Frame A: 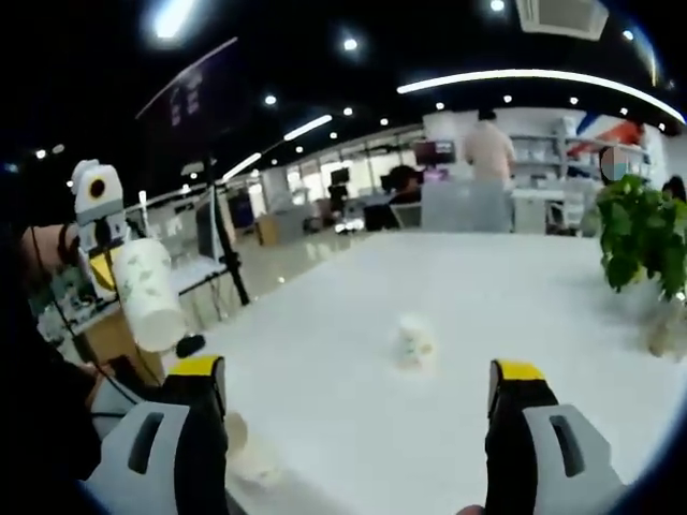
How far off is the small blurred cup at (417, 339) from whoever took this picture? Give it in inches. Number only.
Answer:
12.5
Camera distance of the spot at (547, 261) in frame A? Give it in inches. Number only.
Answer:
22.2
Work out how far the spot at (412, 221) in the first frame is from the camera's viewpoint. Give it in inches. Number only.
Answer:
78.8
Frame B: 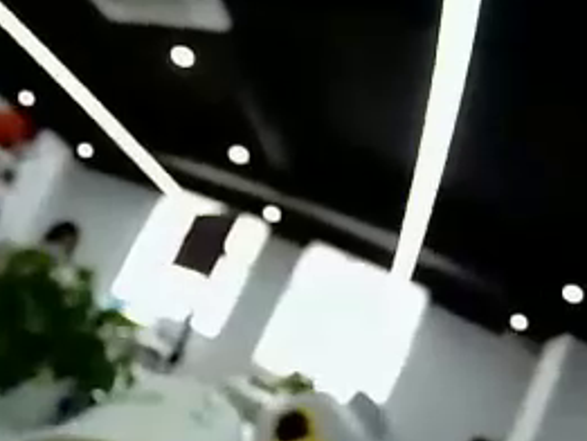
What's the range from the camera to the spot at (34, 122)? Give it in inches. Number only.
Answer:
224.1
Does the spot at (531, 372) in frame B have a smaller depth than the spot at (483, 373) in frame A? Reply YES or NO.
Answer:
NO
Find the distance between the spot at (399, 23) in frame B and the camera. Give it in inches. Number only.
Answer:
97.7
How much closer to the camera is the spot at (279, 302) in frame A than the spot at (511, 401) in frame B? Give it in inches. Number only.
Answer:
169.2
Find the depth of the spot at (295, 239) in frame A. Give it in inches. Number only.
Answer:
215.9
